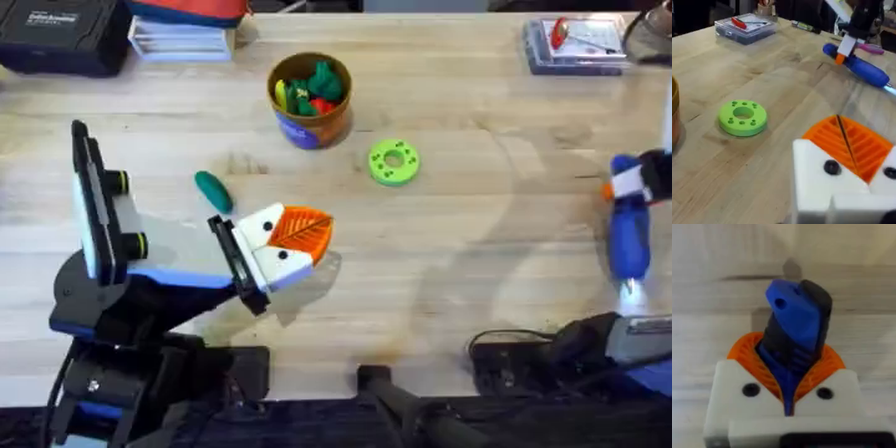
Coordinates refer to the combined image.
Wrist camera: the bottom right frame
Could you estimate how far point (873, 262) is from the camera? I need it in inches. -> roughly 7.5 inches
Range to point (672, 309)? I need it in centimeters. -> roughly 20.7 centimeters
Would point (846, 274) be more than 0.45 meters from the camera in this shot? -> no
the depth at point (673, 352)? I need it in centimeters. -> roughly 23.0 centimeters
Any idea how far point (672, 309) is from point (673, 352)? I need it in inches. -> roughly 1.9 inches
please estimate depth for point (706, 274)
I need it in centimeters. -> roughly 19.2 centimeters
